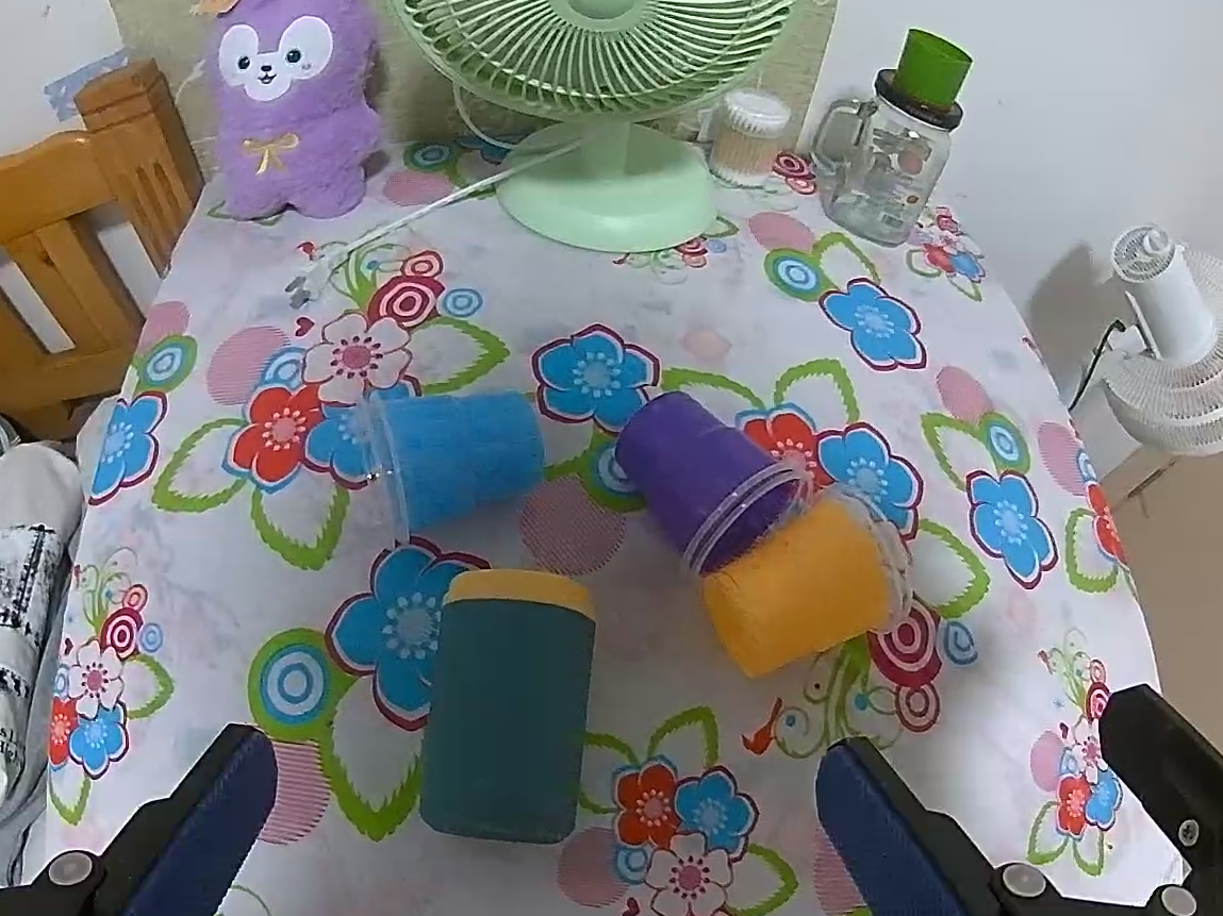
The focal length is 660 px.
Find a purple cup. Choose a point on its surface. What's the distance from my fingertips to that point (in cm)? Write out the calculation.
Where the fingertips would meet: at (540, 712), depth ≈ 13.1 cm
Purple cup: at (701, 468), depth ≈ 29.0 cm
Ahead = object depth - fingertip depth = 29.0 - 13.1 = 15.9 cm
Right of the fingertips ≈ 7.3 cm
Down from the fingertips ≈ -6.8 cm
Straight-line distance = √(ahead² + right² + down²) = √(15.9² + 7.3² + (-6.8)²) = 18.8 cm
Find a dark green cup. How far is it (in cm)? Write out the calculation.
Position in the image: (509, 718)
Opposite edges: (494, 841), (520, 570)
Size in the image = √((520 - 494)² + (841 - 570)²) = 272 px
Actual size ≈ 11.2 cm
Distance from the camera = focal length · actual size / size in the image = 660 · 11.2 / 272 = 27.2 cm
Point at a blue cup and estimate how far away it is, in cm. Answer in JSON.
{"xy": [461, 458], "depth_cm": 29.9}
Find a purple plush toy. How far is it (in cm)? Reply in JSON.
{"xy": [291, 90], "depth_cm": 35.6}
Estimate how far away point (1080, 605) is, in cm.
32.7
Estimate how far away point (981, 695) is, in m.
0.30
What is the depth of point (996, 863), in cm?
26.3
